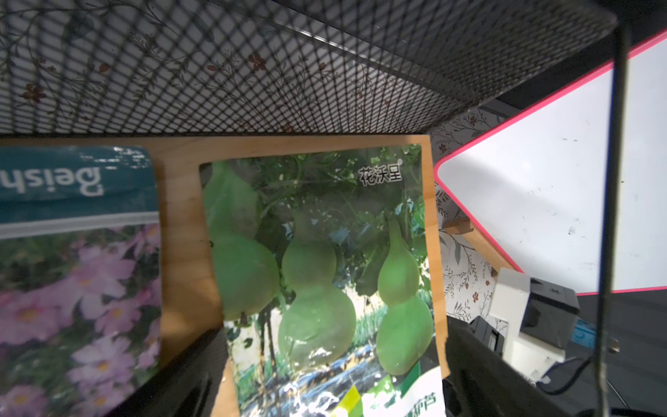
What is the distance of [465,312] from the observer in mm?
411

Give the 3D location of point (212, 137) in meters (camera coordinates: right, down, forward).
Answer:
(-0.050, -0.028, 0.098)

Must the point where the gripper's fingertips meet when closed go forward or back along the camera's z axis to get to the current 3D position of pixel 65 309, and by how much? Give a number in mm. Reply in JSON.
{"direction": "back", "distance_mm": 24}

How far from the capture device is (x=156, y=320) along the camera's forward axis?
3.30 inches

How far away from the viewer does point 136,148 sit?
3.28 inches

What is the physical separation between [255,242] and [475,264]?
441 mm

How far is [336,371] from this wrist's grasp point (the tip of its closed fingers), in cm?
3.7

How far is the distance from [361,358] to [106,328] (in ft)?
0.358

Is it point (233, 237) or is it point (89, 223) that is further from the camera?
point (233, 237)

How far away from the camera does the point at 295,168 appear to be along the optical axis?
4.36 inches

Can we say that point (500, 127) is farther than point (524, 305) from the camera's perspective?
Yes

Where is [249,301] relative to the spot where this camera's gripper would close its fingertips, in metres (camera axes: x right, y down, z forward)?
(-0.036, -0.012, 0.007)

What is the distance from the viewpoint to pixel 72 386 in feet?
0.237

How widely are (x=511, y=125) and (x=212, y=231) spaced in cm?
28.6

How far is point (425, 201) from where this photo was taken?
5.83 inches

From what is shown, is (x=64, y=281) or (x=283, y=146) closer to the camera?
(x=64, y=281)

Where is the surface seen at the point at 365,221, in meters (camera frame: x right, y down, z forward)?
(0.018, 0.007, 0.127)

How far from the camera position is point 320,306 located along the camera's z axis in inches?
4.60

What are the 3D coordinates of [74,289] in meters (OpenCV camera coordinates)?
(-0.080, 0.024, 0.072)

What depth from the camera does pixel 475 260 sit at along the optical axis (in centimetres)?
42.3

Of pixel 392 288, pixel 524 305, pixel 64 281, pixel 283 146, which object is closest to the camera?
pixel 64 281

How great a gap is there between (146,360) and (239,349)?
3.3cm

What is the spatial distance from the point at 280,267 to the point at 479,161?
0.270 m

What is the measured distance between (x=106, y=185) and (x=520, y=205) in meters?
0.387

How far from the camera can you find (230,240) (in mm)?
99

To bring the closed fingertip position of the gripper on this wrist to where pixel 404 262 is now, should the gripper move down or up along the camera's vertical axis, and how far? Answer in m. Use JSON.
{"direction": "up", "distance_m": 0.020}

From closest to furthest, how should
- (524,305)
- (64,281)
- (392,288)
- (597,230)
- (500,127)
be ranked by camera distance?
1. (64,281)
2. (392,288)
3. (524,305)
4. (500,127)
5. (597,230)
